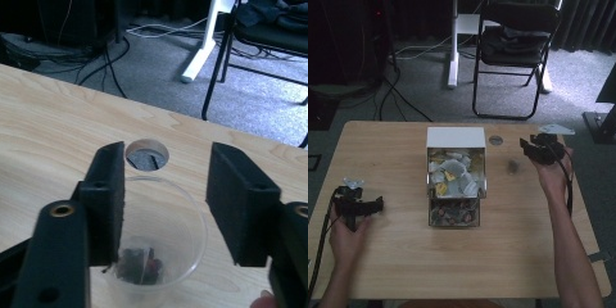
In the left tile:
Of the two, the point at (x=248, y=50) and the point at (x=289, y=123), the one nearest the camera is the point at (x=289, y=123).
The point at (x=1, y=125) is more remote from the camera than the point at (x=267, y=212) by 0.3 m.
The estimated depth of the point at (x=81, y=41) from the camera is 1.5 m.
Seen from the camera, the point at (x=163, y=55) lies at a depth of 1.7 m.
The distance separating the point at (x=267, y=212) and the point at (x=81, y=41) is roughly 1.6 m.
